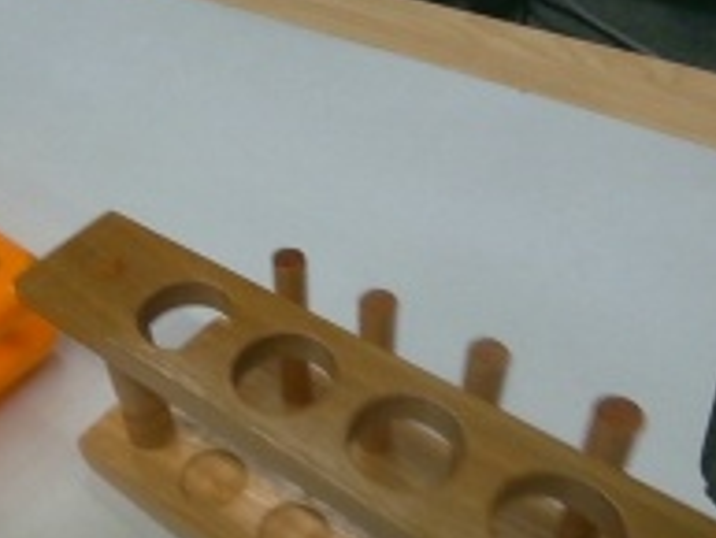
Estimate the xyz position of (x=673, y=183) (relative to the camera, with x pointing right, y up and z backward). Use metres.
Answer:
(0.127, 0.035, -0.357)

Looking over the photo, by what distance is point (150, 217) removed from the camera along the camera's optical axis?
347mm

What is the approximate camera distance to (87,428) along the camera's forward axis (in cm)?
26.3

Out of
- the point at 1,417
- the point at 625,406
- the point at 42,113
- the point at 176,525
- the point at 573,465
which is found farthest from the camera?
the point at 42,113

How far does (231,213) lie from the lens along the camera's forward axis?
347 millimetres

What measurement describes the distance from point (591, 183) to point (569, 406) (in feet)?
0.39

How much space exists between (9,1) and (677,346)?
45.8 centimetres

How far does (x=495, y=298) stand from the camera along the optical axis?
30.8 centimetres

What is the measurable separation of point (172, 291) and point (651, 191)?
0.761 feet

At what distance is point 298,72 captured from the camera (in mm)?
434

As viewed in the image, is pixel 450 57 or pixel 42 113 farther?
pixel 450 57

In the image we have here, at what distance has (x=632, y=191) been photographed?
13.90 inches

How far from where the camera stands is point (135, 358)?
0.17 metres

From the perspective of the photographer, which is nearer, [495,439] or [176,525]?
[495,439]

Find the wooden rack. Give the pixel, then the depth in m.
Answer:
(409, 461), 0.162 m

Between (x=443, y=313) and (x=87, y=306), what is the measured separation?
0.15 meters

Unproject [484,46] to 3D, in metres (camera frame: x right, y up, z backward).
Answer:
(0.071, 0.130, -0.490)

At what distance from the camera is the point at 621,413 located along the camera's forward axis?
0.18 metres
